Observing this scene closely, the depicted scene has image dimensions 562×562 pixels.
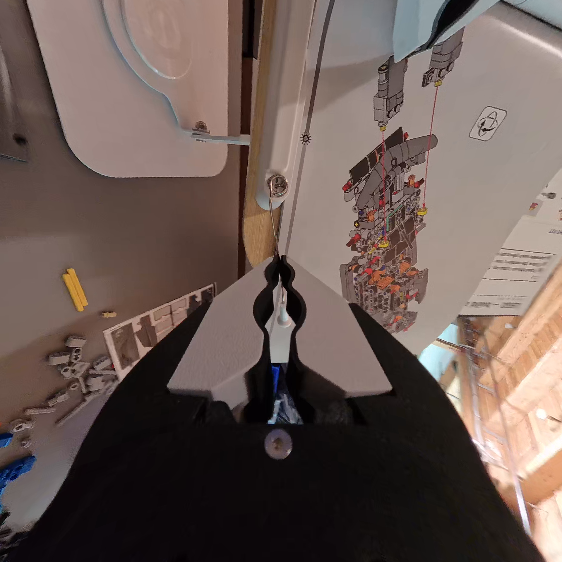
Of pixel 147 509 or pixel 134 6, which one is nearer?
pixel 147 509

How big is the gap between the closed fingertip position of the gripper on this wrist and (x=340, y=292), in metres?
0.063

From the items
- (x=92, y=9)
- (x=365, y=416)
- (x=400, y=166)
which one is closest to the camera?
(x=365, y=416)

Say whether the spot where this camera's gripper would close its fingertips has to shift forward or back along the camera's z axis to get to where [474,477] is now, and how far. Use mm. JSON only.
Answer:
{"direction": "back", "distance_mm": 104}

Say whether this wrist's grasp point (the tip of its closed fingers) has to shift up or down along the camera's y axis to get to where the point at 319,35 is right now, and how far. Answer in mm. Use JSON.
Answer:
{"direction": "up", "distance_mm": 92}

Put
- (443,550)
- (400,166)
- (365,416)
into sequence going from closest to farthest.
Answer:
(443,550) < (365,416) < (400,166)

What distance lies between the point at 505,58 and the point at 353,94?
0.248ft

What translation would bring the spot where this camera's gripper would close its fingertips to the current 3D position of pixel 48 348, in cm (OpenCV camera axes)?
(-21.4, 7.7, 6.4)

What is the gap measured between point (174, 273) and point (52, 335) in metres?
0.129

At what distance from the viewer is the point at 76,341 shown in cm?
22.7

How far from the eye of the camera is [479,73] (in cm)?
11.7

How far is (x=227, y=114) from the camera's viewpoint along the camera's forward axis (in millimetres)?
285

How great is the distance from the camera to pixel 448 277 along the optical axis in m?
0.200

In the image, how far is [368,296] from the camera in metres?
0.195

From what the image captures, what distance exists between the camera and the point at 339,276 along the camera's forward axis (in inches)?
7.07

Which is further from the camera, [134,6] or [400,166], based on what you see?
[134,6]

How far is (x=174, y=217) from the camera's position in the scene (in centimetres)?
27.9

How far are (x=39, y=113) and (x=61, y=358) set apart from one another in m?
0.200

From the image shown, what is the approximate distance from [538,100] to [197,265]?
33.9cm

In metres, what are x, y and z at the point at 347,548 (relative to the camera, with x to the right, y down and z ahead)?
(0.011, 0.042, 0.037)

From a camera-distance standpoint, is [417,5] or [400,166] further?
[400,166]

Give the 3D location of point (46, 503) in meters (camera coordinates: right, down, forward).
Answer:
(-0.264, 0.251, 0.265)

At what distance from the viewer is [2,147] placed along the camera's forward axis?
0.482 ft

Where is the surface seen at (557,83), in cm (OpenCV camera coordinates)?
(14.7, -10.5, 12.5)

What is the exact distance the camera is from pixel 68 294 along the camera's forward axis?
215mm

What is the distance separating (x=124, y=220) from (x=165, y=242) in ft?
0.172
